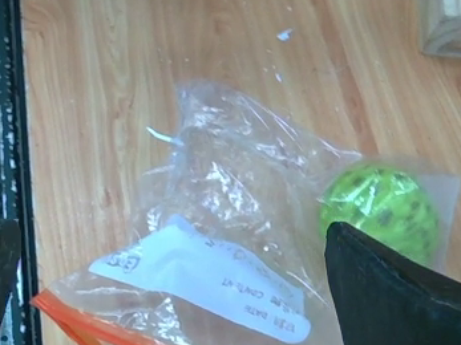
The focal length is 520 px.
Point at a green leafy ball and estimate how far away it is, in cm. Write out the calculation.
Pixel: (377, 198)
Edge pixels: (326, 192), (438, 224)
Apparent span = √((438 − 326)² + (224 − 192)²) = 116 px
Physical span ≈ 6.9 cm
Depth = focal length × physical span / apparent span = 520 × 6.9 / 116 = 30.9 cm
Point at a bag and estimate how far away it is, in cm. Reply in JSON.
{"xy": [210, 317], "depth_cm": 28.6}
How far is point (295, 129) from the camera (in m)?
0.411
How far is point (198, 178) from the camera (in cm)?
40.2
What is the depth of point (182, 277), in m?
0.292
